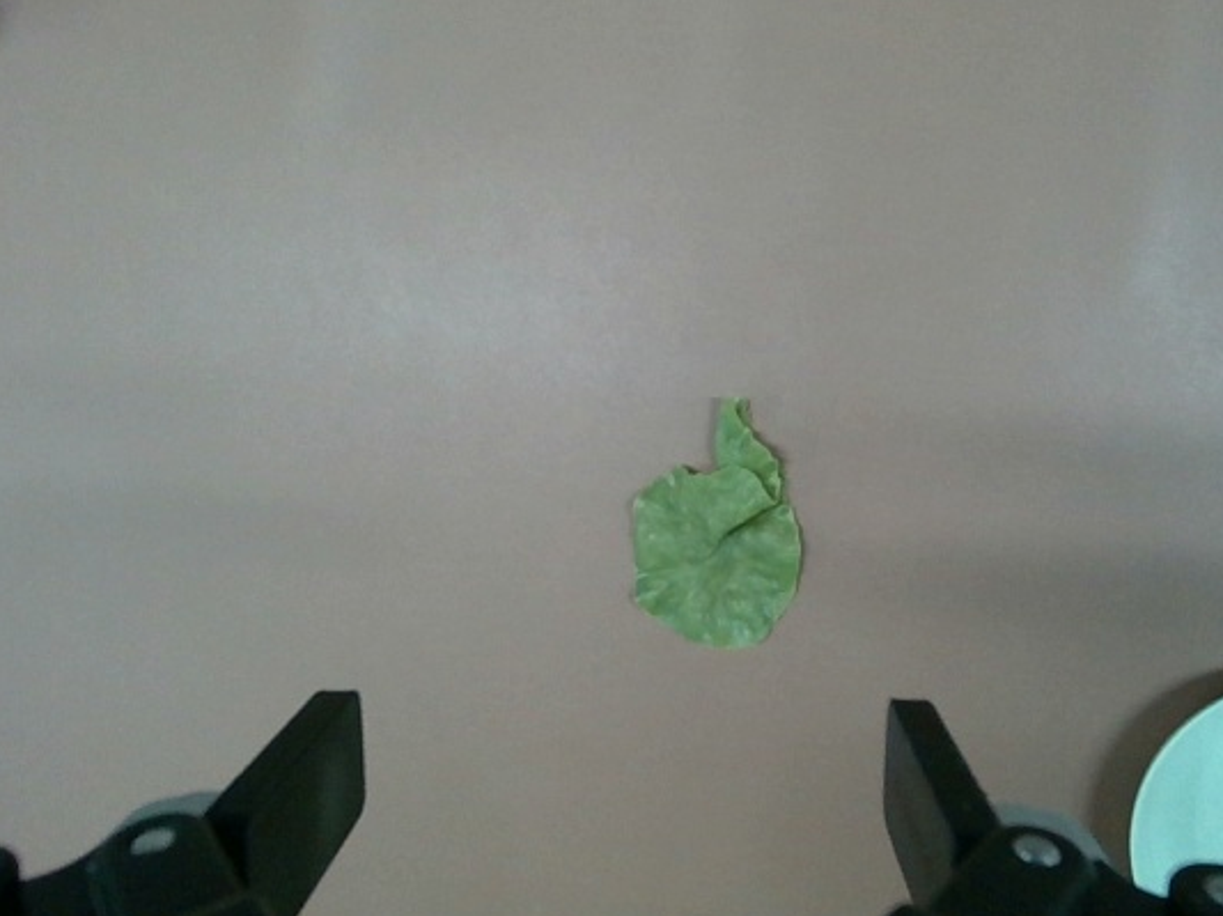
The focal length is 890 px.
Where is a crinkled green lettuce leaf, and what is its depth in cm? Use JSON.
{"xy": [717, 540], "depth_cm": 53.5}
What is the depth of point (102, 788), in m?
0.598
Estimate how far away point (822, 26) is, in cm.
52.7
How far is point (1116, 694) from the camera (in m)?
0.523
